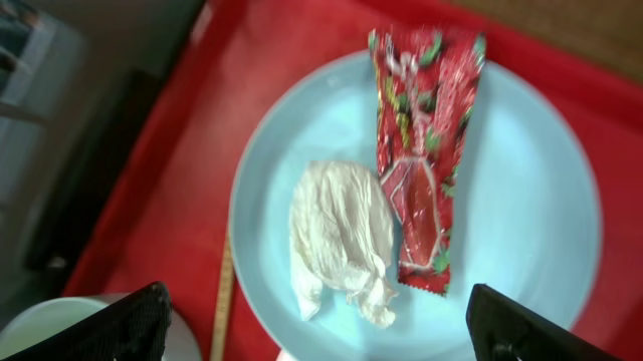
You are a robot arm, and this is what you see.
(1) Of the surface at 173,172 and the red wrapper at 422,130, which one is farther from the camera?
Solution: surface at 173,172
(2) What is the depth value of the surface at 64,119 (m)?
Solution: 0.174
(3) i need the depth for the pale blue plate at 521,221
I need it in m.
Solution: 0.166
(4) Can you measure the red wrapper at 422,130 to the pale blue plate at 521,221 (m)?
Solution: 0.071
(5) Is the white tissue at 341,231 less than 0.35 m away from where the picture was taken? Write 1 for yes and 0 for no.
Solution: 1
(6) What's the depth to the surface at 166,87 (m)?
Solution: 0.186
